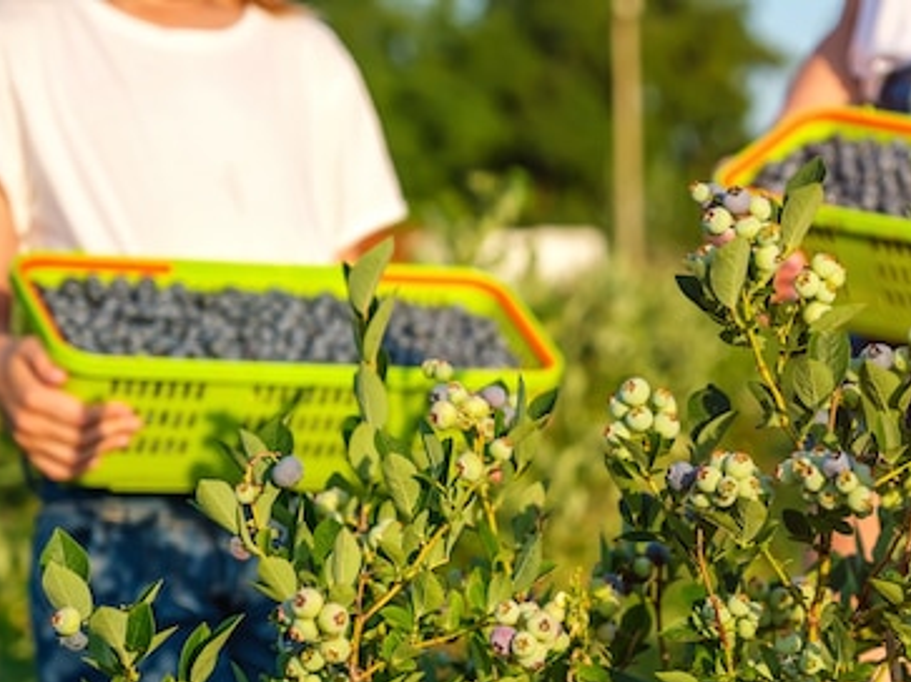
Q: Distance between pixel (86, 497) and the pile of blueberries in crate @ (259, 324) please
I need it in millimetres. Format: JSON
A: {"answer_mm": 171}
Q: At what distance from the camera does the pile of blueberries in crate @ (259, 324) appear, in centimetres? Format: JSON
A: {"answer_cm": 188.1}
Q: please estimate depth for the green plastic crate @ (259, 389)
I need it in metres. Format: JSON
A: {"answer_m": 1.783}
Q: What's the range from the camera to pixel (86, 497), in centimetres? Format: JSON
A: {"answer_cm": 192.0}
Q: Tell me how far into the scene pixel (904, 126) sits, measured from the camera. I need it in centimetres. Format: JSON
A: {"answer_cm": 192.0}
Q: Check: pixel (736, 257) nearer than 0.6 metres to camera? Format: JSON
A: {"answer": false}
